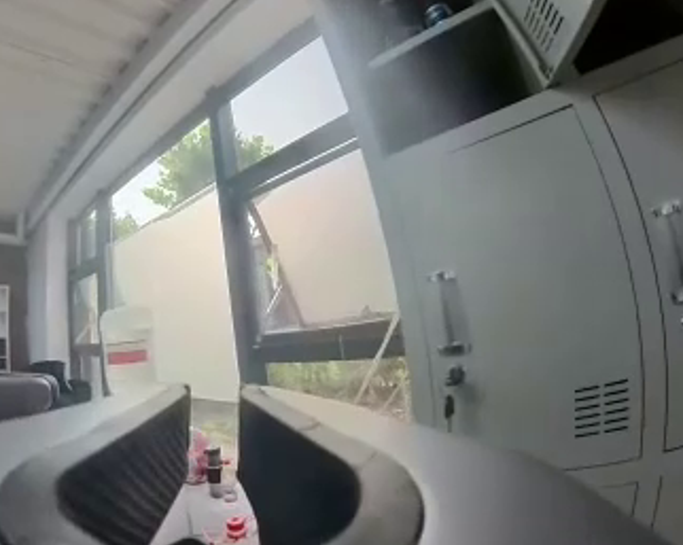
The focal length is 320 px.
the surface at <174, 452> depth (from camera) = 9 cm
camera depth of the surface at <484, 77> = 60 cm
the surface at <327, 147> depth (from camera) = 137 cm
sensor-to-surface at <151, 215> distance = 203 cm
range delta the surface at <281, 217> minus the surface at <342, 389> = 23 cm
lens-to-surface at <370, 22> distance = 49 cm
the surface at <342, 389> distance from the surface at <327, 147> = 102 cm
